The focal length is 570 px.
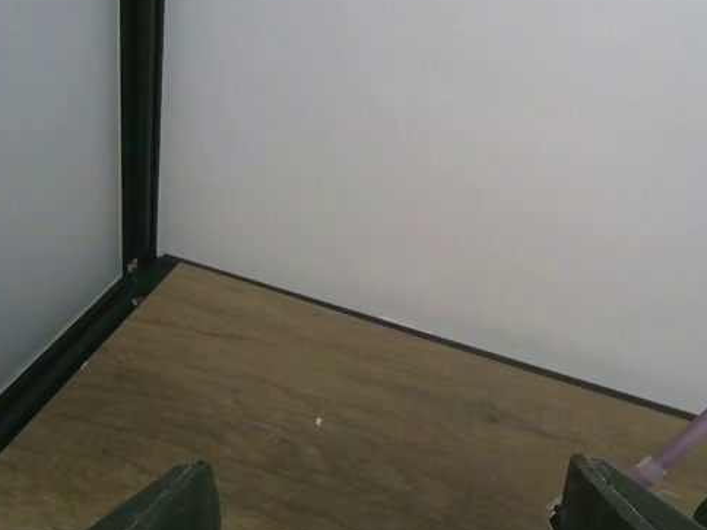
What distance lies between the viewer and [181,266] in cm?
66.6

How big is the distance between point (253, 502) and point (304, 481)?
4.6 centimetres

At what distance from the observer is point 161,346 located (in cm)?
55.5

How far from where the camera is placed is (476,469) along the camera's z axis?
1.666ft

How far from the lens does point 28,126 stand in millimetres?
469

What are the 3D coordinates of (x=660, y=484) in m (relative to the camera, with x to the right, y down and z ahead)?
(0.304, 0.217, 0.538)

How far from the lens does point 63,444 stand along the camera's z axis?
44.7cm

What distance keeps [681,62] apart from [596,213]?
15.6cm

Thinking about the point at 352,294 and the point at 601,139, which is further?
the point at 352,294

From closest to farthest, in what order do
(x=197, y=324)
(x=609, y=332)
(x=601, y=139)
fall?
(x=601, y=139), (x=197, y=324), (x=609, y=332)

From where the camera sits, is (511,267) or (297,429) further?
(511,267)

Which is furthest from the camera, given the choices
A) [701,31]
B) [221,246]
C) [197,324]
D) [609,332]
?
[221,246]

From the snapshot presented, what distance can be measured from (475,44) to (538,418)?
14.71 inches

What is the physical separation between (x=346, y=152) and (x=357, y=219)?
2.99 inches

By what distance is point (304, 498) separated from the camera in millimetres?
449

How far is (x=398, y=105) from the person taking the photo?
56.2 centimetres

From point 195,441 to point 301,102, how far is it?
33.5cm

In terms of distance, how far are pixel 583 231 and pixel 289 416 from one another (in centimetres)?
34.9

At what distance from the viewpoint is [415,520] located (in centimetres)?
45.2

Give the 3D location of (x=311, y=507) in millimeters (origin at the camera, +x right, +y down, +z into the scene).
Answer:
(-33, 191, 444)

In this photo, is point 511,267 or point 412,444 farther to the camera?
point 511,267

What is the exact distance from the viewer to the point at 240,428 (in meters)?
0.494

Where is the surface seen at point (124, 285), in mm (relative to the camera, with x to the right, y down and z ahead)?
(-264, 24, 678)
